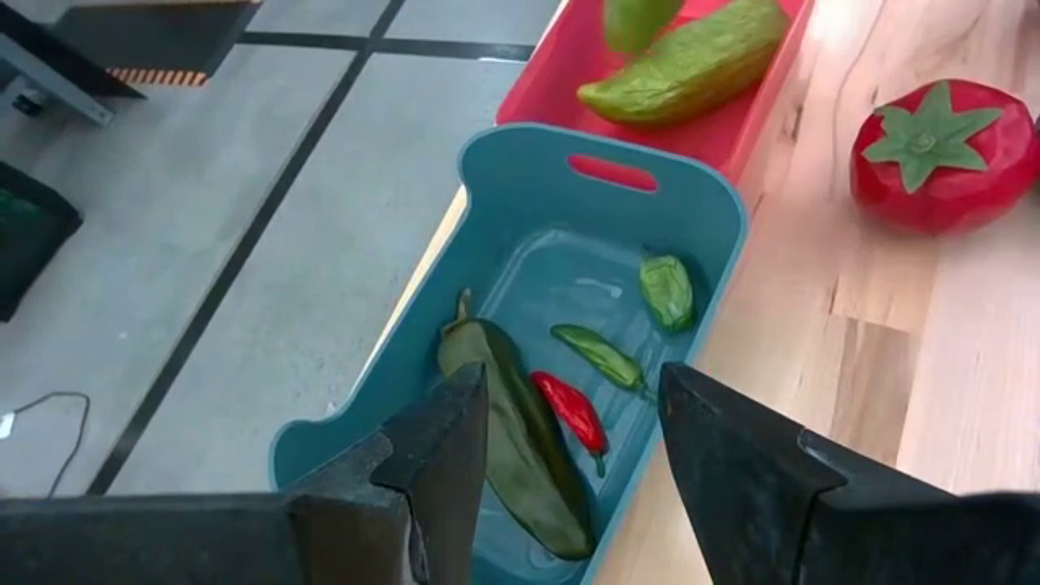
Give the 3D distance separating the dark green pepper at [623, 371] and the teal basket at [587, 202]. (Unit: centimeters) 9.0
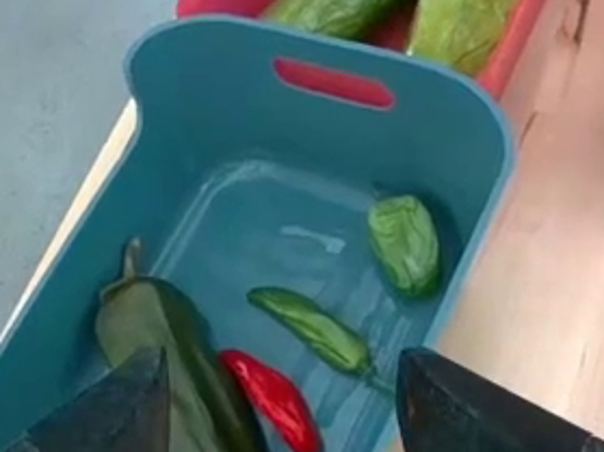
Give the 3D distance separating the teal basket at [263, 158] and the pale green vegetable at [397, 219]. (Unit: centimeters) 7.1
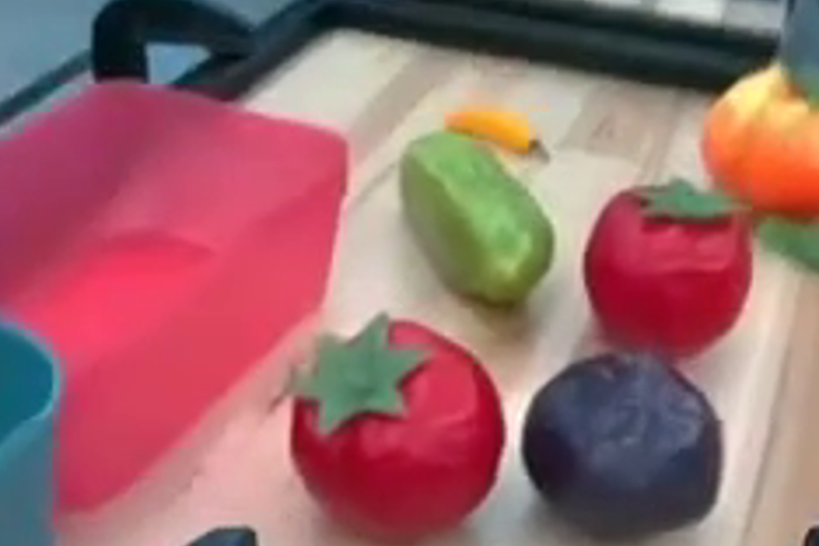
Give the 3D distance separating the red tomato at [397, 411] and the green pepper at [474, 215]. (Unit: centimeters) 15.9
